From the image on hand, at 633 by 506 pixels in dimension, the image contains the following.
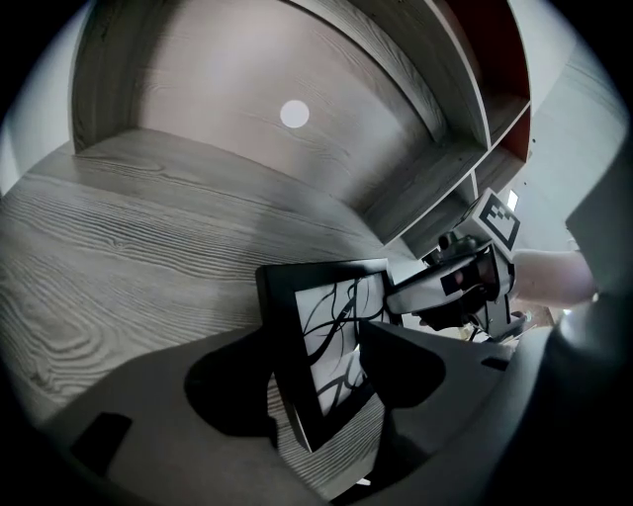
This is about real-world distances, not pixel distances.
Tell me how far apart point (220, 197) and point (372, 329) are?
208 mm

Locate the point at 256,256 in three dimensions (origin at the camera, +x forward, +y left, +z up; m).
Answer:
(0.142, 0.061, -0.005)

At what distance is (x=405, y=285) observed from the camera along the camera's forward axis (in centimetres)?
14.4

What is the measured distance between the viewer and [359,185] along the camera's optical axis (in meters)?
0.363

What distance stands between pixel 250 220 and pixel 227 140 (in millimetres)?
199

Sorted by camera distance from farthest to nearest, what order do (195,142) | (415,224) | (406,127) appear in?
1. (415,224)
2. (406,127)
3. (195,142)

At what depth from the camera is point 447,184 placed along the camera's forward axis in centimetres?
26.3

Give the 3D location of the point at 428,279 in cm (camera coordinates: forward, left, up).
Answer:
(12.3, -10.6, -2.6)

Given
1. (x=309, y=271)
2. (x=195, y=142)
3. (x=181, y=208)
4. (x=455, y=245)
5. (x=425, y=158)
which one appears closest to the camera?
(x=309, y=271)

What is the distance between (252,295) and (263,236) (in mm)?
70

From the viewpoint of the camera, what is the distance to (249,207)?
17.8 cm

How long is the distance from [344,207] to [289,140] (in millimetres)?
203

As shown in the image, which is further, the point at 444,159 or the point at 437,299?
the point at 444,159

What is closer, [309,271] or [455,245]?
[309,271]

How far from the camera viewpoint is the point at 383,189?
38.6 centimetres

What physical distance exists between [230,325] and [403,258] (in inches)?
17.62

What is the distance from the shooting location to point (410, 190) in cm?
33.6

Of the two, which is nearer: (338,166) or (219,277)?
(219,277)

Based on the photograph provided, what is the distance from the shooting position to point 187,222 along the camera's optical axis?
0.377ft

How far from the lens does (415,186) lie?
0.326 meters

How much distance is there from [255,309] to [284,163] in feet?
0.944

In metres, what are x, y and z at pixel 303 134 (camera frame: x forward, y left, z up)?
(0.243, 0.028, 0.226)

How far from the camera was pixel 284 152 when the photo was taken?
26.4cm
